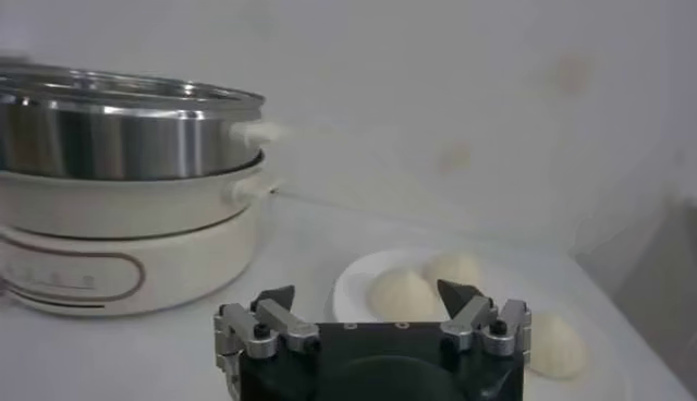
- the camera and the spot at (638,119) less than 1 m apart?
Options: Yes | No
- Yes
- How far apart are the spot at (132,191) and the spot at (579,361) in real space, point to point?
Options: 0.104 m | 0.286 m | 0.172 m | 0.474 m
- 0.474 m
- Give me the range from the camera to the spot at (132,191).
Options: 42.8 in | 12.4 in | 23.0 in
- 12.4 in
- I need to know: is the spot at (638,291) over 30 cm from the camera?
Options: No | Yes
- Yes
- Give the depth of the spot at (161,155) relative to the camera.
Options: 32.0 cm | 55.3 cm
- 32.0 cm
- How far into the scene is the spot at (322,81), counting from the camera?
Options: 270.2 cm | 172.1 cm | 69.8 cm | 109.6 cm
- 69.8 cm
